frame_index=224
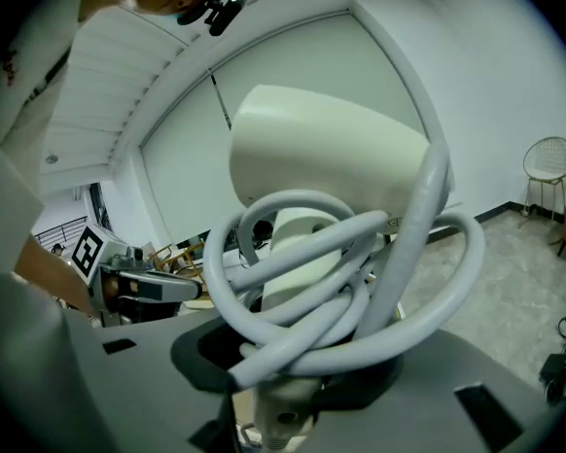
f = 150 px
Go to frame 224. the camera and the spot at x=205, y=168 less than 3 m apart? yes
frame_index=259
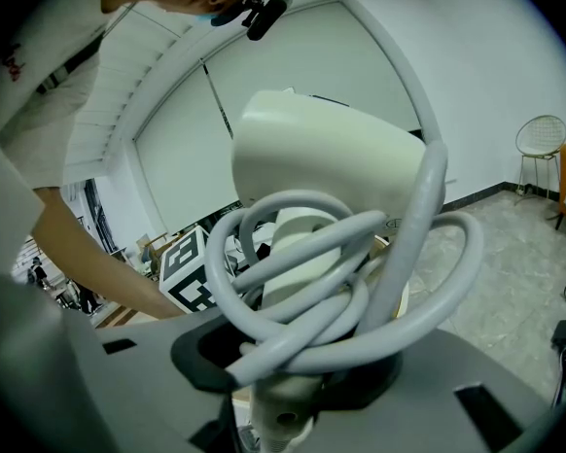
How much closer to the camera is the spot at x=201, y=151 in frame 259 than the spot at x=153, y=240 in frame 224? 0.47 m
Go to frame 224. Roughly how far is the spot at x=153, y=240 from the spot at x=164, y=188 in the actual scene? 0.87 m
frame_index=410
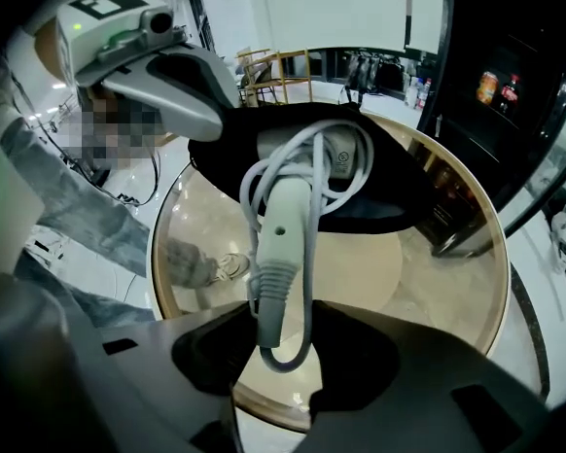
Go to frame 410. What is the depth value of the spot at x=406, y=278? 0.48 m
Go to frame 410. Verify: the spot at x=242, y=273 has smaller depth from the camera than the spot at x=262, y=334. no
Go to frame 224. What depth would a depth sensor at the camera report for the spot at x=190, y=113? 1.36 m
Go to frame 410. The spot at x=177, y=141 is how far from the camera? 1.76 m
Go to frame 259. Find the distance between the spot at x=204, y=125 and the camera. 1.34 m
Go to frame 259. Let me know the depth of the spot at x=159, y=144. 1.55 m
